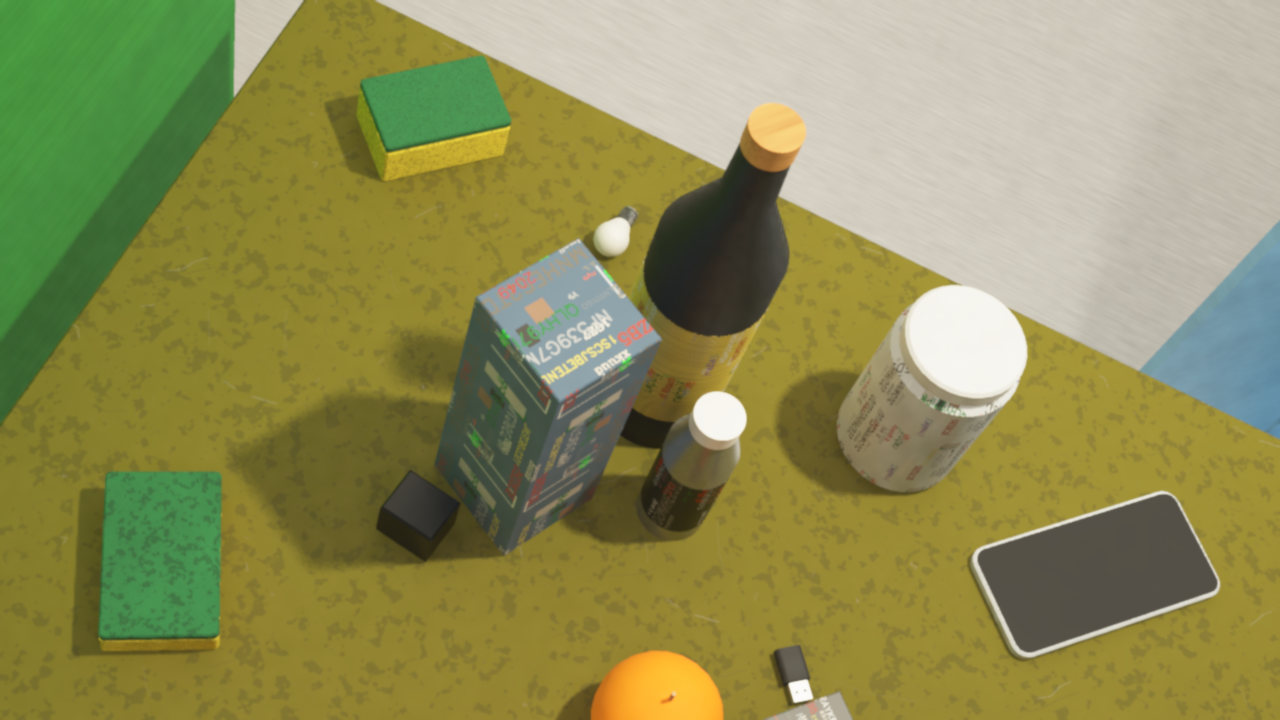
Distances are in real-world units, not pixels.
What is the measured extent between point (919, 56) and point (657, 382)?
147.2cm

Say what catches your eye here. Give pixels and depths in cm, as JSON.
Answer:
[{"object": "block", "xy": [417, 515], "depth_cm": 109.6}, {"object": "phone", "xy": [1093, 574], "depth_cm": 119.7}]

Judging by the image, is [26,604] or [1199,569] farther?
[1199,569]

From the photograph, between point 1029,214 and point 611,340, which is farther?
point 1029,214

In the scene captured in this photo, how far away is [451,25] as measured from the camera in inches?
92.60

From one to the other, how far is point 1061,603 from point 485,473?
0.38 meters

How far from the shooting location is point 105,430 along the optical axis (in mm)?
1119

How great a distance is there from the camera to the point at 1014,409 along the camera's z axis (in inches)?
49.31

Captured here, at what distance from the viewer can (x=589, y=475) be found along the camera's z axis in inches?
43.70

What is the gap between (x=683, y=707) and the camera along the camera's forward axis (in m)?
1.04

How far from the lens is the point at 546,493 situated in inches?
42.45

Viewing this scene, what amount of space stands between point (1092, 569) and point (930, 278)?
0.23 meters

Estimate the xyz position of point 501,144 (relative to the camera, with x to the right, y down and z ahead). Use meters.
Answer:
(-0.092, -0.143, 1.251)

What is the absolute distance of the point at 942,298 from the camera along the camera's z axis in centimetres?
111.6

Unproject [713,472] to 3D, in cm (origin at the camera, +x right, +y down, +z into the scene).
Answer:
(4.2, 6.4, 107.6)

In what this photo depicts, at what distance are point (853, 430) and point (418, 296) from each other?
0.29 meters

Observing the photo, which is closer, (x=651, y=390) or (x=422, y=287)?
(x=651, y=390)

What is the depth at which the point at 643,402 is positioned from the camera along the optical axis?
1.14 meters
